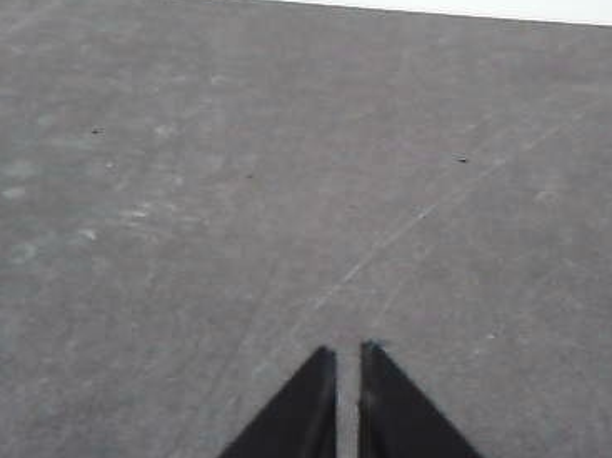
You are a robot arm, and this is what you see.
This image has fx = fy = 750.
the spot at pixel (x=304, y=382) distance from viewpoint = 0.111 m.
depth at the spot at pixel (x=215, y=169) = 0.437 m.
the spot at pixel (x=260, y=17) to the spot at pixel (x=135, y=272) depth separation = 0.314 m.
farther target (the spot at pixel (x=377, y=442), the spot at pixel (x=467, y=398)) = The spot at pixel (x=467, y=398).
estimated depth of the spot at pixel (x=99, y=438) = 0.275 m.
